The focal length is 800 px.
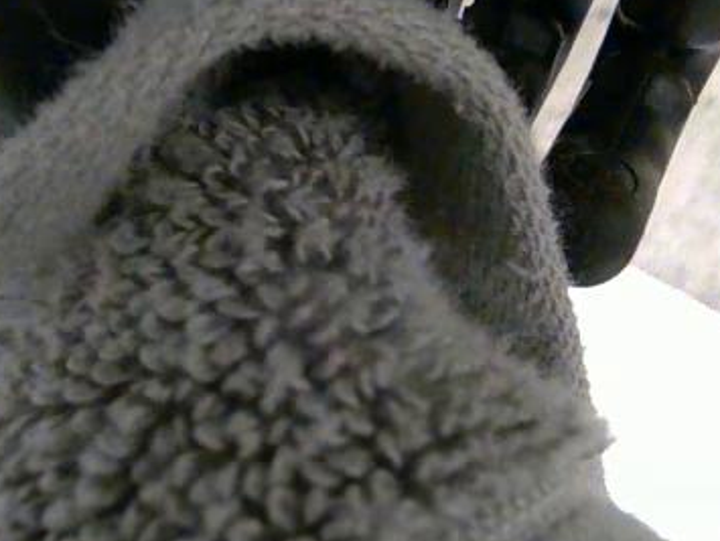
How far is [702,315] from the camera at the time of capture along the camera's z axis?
2.009ft

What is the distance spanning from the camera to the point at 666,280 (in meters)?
0.65

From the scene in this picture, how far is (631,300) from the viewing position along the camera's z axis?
596 millimetres

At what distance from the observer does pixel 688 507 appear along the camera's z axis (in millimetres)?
405

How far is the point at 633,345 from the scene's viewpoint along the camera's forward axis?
1.749 ft

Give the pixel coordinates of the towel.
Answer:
[286, 483]
